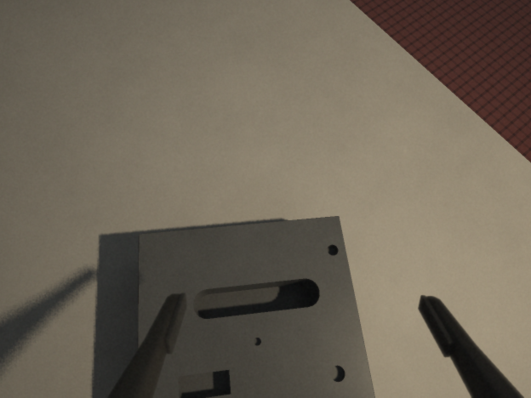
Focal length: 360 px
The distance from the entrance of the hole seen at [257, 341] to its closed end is 0.3 cm.
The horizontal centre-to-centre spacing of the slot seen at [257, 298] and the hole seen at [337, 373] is 6.7 cm.
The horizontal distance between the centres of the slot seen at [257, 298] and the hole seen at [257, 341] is 2.6 cm.
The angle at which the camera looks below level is 69 deg.
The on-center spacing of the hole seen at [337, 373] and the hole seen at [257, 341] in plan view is 5.3 cm.
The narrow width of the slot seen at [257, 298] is 1.9 cm.
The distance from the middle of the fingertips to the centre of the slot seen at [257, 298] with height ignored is 1.4 cm.
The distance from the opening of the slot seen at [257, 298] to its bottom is 3.1 cm.
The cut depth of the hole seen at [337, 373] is 0.5 cm.
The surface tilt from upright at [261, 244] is 90 deg.
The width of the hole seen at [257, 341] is 0.5 cm.
